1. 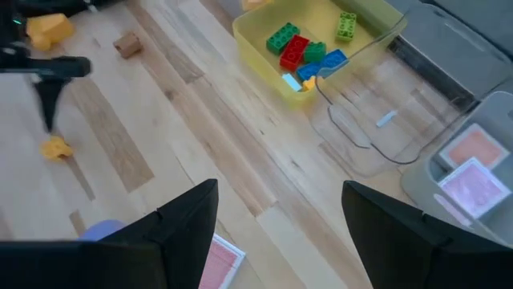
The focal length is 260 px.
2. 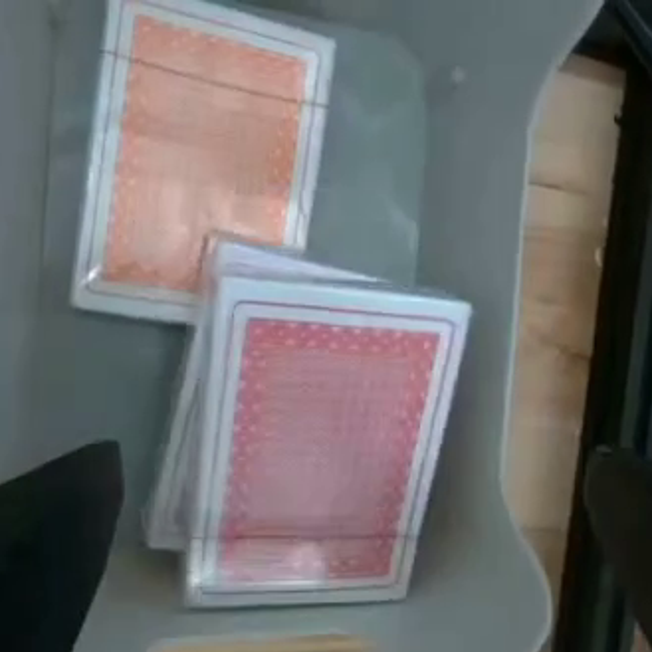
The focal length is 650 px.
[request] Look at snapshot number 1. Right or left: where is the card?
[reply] right
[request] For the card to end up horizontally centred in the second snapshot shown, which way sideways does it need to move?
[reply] right
